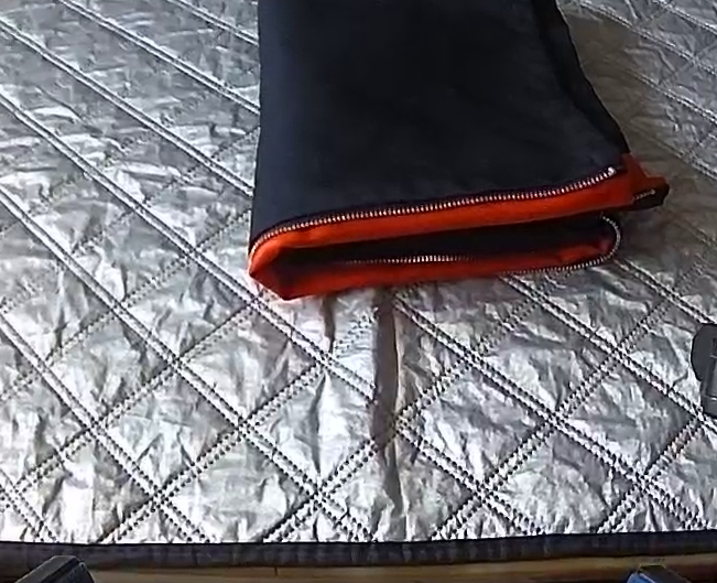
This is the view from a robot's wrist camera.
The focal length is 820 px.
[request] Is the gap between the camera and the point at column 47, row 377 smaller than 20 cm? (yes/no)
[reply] No.
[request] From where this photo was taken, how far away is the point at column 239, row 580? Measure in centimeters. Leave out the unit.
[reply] 32.9
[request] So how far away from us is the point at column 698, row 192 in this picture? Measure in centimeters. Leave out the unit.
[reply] 44.4
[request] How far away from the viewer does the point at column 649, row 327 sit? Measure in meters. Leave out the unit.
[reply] 0.388
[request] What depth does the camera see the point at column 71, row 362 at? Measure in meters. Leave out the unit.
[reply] 0.387
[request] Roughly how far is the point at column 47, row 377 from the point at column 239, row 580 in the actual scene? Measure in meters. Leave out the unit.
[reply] 0.142
